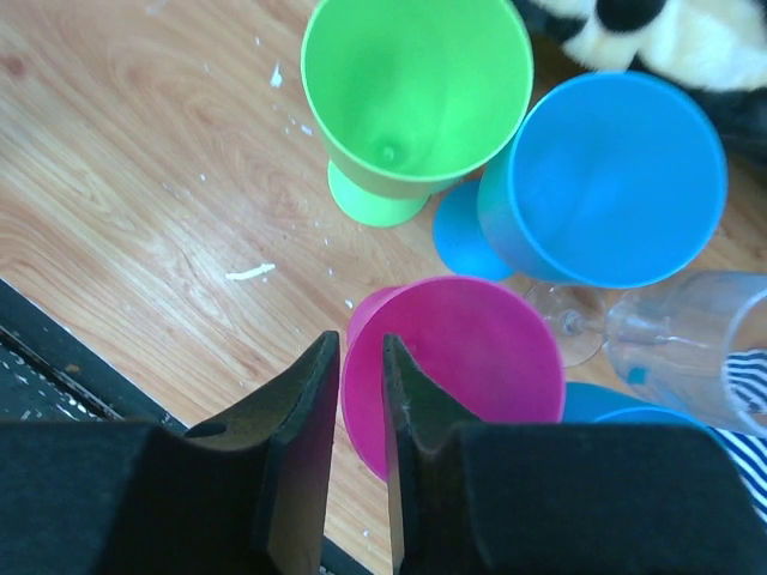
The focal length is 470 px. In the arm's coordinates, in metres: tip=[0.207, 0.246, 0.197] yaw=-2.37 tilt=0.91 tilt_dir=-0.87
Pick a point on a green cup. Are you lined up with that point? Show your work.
Green cup: at (420, 84)
Where the gripper would land if lowered straight down: (347, 322)
Gap right in the picture ≈ 0.032 m
Gap up in the picture ≈ 0.121 m
Picture right, in the arm's axes = (cos(yaw), sin(yaw)) = (cos(-2.37), sin(-2.37)) = (-0.717, -0.697)
Picture up, in the arm's axes = (-sin(yaw), cos(yaw)) = (0.697, -0.717)
Move = gap right × picture right + gap up × picture up = 0.032 × (-0.717, -0.697) + 0.121 × (0.697, -0.717) = (0.061, -0.109) m
Target = tip + move = (0.207, 0.246) + (0.061, -0.109) = (0.268, 0.137) m
Length of the move = √(0.061² + (-0.109)²) = 0.125 m
Lined up (within 0.02 m)? 0.125 ≥ 0.02, so no
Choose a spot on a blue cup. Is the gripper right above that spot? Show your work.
Blue cup: at (605, 191)
Where the gripper would land if lowered straight down: (347, 322)
Gap right in the picture ≈ 0.127 m
Gap up in the picture ≈ 0.070 m
Picture right, in the arm's axes = (cos(yaw), sin(yaw)) = (cos(-2.37), sin(-2.37)) = (-0.717, -0.697)
Picture up, in the arm's axes = (-sin(yaw), cos(yaw)) = (0.697, -0.717)
Move = gap right × picture right + gap up × picture up = 0.127 × (-0.717, -0.697) + 0.070 × (0.697, -0.717) = (-0.042, -0.139) m
Target = tip + move = (0.207, 0.246) + (-0.042, -0.139) = (0.165, 0.107) m
Length of the move = √((-0.042)² + (-0.139)²) = 0.145 m
Lined up (within 0.02 m)? 0.145 ≥ 0.02, so no
